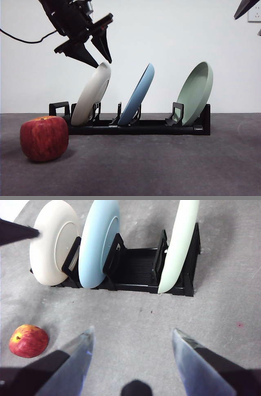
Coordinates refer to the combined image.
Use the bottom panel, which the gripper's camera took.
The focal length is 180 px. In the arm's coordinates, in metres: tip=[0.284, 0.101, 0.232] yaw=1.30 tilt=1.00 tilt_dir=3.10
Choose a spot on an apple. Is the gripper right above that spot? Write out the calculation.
Apple: at (27, 340)
Where the gripper would land: (175, 383)
Gap right in the image ≈ -0.294 m
Gap up in the image ≈ 0.088 m
Image right, in the arm's axes = (cos(yaw), sin(yaw)) = (cos(1.30), sin(1.30)) = (0.267, 0.964)
Image up, in the arm's axes = (-sin(yaw), cos(yaw)) = (-0.964, 0.267)
Move = gap right × image right + gap up × image up = -0.294 × (0.267, 0.964) + 0.088 × (-0.964, 0.267) = (-0.163, -0.260) m
New position = tip + move = (0.284, 0.101) + (-0.163, -0.260) = (0.121, -0.159) m
Distance to move = √((-0.163)² + (-0.260)²) = 0.307 m
Lined up (within 0.02 m)? 0.307 ≥ 0.02, so no
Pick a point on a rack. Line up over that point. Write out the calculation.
Rack: at (134, 265)
Where the gripper would land: (175, 383)
Gap right in the image ≈ -0.064 m
Gap up in the image ≈ 0.265 m
Image right, in the arm's axes = (cos(yaw), sin(yaw)) = (cos(1.30), sin(1.30)) = (0.267, 0.964)
Image up, in the arm's axes = (-sin(yaw), cos(yaw)) = (-0.964, 0.267)
Move = gap right × image right + gap up × image up = -0.064 × (0.267, 0.964) + 0.265 × (-0.964, 0.267) = (-0.273, 0.009) m
New position = tip + move = (0.284, 0.101) + (-0.273, 0.009) = (0.011, 0.110) m
Distance to move = √((-0.273)² + 0.009²) = 0.273 m
Already lined up (within 0.02 m)? 0.273 ≥ 0.02, so no
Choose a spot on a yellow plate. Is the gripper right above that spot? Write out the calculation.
Yellow plate: at (51, 249)
Where the gripper would land: (175, 383)
Gap right in the image ≈ -0.208 m
Gap up in the image ≈ 0.243 m
Image right, in the arm's axes = (cos(yaw), sin(yaw)) = (cos(1.30), sin(1.30)) = (0.267, 0.964)
Image up, in the arm's axes = (-sin(yaw), cos(yaw)) = (-0.964, 0.267)
Move = gap right × image right + gap up × image up = -0.208 × (0.267, 0.964) + 0.243 × (-0.964, 0.267) = (-0.290, -0.136) m
New position = tip + move = (0.284, 0.101) + (-0.290, -0.136) = (-0.006, -0.035) m
Distance to move = √((-0.290)² + (-0.136)²) = 0.320 m
Lined up (within 0.02 m)? 0.320 ≥ 0.02, so no
